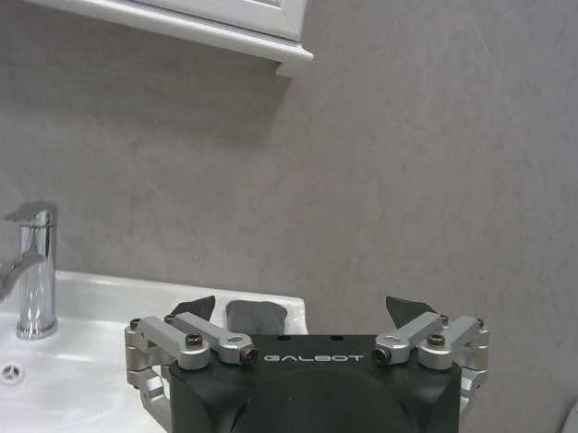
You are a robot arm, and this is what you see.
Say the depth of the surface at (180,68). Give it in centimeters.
About 52.0 centimeters.

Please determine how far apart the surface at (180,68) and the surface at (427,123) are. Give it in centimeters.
Somewhere around 40.7 centimeters.

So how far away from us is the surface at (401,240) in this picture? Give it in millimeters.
Around 649 millimeters.

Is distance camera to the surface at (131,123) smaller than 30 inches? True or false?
true

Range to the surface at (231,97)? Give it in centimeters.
Looks like 54.3 centimeters.

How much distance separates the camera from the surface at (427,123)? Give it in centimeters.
Looks like 60.9 centimeters.

